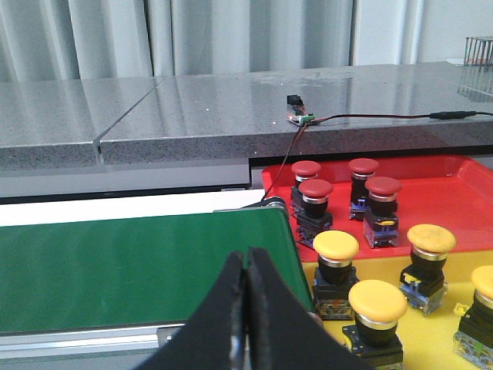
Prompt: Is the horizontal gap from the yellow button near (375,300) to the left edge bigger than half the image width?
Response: yes

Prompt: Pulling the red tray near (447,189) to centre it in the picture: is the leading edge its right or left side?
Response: left

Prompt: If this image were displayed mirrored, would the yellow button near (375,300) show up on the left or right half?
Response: left

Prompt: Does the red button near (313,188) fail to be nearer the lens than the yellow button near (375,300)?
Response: yes

